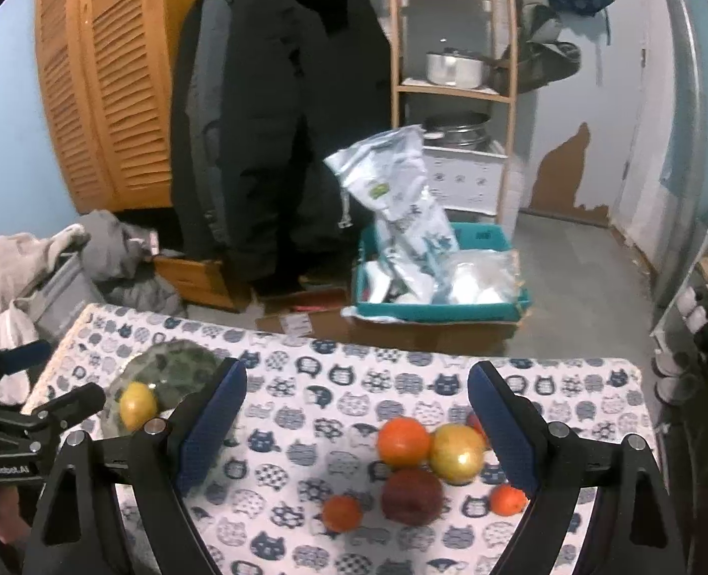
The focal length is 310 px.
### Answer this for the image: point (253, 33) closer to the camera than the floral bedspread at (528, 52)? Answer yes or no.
I don't see a floral bedspread.

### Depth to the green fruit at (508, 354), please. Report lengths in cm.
I don't see a green fruit.

### Now determine: point (426, 20) or the yellow fruit at (137, 403), which is farther from the camera?
Point (426, 20) is further.

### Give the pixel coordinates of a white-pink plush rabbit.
The camera can't see the white-pink plush rabbit from here.

